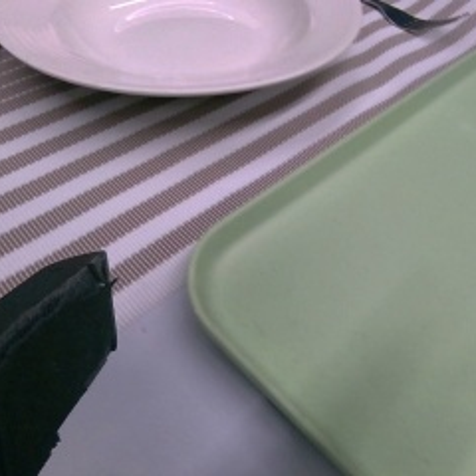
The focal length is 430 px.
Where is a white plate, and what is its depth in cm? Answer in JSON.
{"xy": [133, 46], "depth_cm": 26.7}
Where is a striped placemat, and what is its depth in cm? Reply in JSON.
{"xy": [90, 171], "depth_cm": 20.8}
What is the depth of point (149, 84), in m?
0.199
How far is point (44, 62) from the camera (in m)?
0.203
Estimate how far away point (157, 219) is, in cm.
19.3
